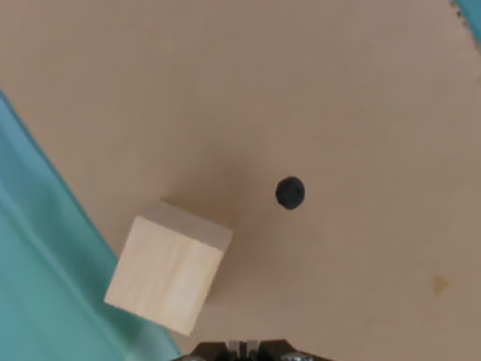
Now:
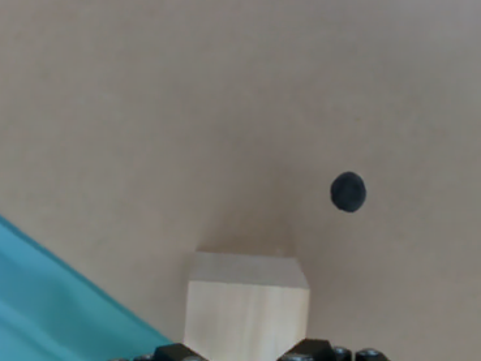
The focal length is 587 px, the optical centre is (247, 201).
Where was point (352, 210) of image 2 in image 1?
[289, 208]
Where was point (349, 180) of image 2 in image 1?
[294, 184]
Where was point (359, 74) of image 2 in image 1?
[326, 104]
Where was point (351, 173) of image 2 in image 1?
[296, 179]
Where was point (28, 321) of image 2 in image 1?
[19, 210]
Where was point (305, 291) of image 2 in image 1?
[220, 252]
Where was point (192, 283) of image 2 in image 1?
[138, 218]
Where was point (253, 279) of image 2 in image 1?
[185, 231]
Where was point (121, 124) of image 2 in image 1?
[133, 84]
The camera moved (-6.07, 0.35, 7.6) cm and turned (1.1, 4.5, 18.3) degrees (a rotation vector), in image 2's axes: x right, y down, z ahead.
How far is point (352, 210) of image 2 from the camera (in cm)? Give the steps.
In image 1: (289, 208)
Lens distortion: small
Without the rotation = (289, 208) rotated by (-1.1, -4.5, -18.3) degrees = (245, 213)
Shift in x = 245 - 352 = -107 px
Pixels from centre = 245 - 247 = -2 px
Depth = (focal length × move right - pixels from centre × move ahead) / shift = (587 × (-6.07) - (-2) × 7.6) / (-107) = (-3563.09 - (-15.2)) / (-107) = -3547.89 / (-107) = 33.2 cm
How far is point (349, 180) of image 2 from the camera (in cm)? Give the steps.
In image 1: (294, 184)
Lens distortion: small
Without the rotation = (294, 184) rotated by (-1.1, -4.5, -18.3) degrees = (243, 189)
Shift in x = 243 - 349 = -106 px
Pixels from centre = 243 - 247 = -4 px
Depth = (focal length × move right - pixels from centre × move ahead) / shift = (587 × (-6.07) - (-4) × 7.6) / (-106) = (-3563.09 - (-30.4)) / (-106) = -3532.69 / (-106) = 33.3 cm
